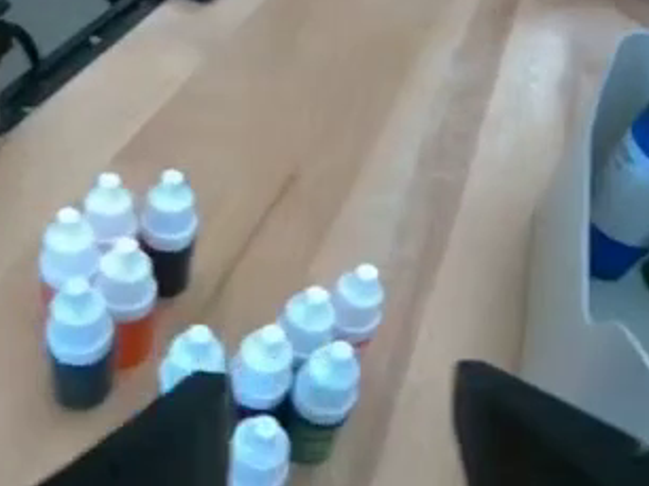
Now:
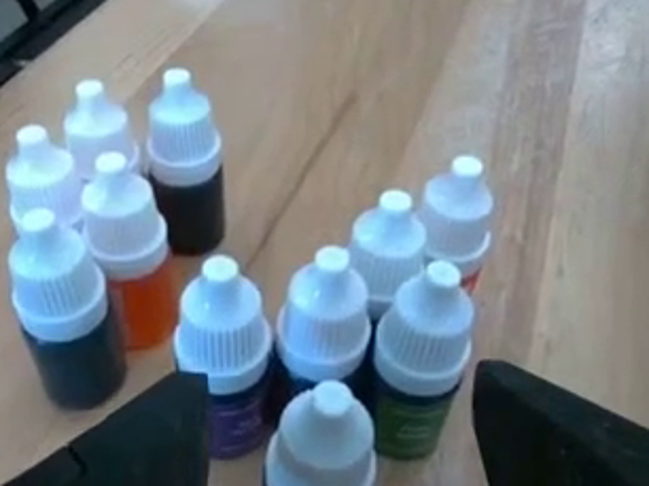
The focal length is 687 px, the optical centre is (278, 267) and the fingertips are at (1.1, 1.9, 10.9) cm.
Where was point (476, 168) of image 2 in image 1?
[373, 274]
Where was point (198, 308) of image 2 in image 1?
[181, 355]
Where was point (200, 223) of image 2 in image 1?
[174, 275]
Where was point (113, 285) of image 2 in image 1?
[118, 326]
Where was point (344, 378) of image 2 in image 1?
[273, 409]
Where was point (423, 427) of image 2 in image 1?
[319, 444]
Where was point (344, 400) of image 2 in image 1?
[274, 428]
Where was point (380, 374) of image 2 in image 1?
[295, 407]
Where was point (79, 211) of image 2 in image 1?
[94, 269]
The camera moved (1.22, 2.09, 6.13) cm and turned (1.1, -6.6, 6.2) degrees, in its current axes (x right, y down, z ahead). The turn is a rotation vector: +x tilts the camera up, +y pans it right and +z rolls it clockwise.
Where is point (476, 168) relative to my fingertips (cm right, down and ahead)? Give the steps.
Same point in image 1: (373, 274)
Lens distortion: small
Corrected for the turn = (373, 274) rotated by (-1.1, 6.6, -6.2) degrees = (456, 273)
Disparity in y = 273 - 168 = 105 px
Pixels from centre = 273 - 267 = 6 px
Depth = (focal length * move down - pixels from centre * move ahead) / disparity = (687 * 2.09 - 6 * 6.13) / 105 = (1435.83 - 36.78) / 105 = 1399.05 / 105 = 13.3 cm
Right of the camera = (x - centre x) * depth / focal length = (476 - 278) * 13.3 / 687 = 3.8 cm
Down from the camera = (y - centre y) * depth / focal length = (168 - 267) * 13.3 / 687 = -1.9 cm
Offset = (right, down, depth) - fingertips = (3.8, -1.9, 13.3) - (1.1, 1.9, 10.9) = (2.7, -3.8, 2.4) cm
Between the fingers? no
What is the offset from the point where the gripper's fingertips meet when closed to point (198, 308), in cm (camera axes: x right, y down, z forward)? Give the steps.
Same point in image 1: (181, 355)
Lens distortion: small
Corrected for the turn = (181, 355) rotated by (-1.1, 6.6, -6.2) degrees = (271, 373)
Disparity in x = 271 - 198 = 73 px
Pixels from centre = 271 - 278 = -7 px
Depth = (focal length * move right - pixels from centre * move ahead) / disparity = (687 * 1.22 - (-7) * 6.13) / 73 = (838.14 - (-42.91)) / 73 = 881.05 / 73 = 12.1 cm
Right of the camera = (x - centre x) * depth / focal length = (198 - 278) * 12.1 / 687 = -1.4 cm
Down from the camera = (y - centre y) * depth / focal length = (308 - 267) * 12.1 / 687 = 0.7 cm
Offset = (right, down, depth) - fingertips = (-1.4, 0.7, 12.1) - (1.1, 1.9, 10.9) = (-2.5, -1.2, 1.2) cm
Between the fingers? maybe
